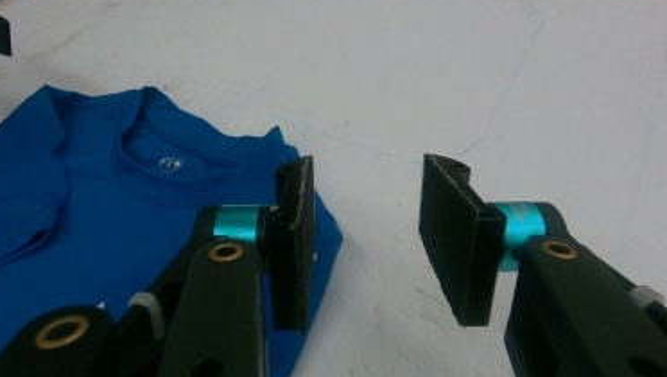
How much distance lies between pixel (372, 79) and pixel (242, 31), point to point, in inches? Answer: 5.5 in.
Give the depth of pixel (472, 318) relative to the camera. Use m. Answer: 0.088 m.
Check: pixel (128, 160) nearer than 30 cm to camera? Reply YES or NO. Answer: YES.
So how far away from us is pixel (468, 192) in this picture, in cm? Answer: 8.8 cm.
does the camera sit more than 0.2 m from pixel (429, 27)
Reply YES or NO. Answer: YES.
